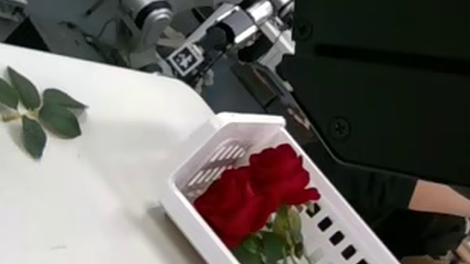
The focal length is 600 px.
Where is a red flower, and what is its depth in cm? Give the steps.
Position in the image: (281, 176)
Edges: (266, 150), (293, 205)
Apparent span = √((293 − 266)² + (205 − 150)²) = 61 px
Real span ≈ 7.2 cm
Distance = focal length × real span ÷ apparent span = 600 × 7.2 ÷ 61 = 70.8 cm
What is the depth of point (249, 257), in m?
0.679
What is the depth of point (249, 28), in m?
2.153
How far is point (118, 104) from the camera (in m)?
0.743
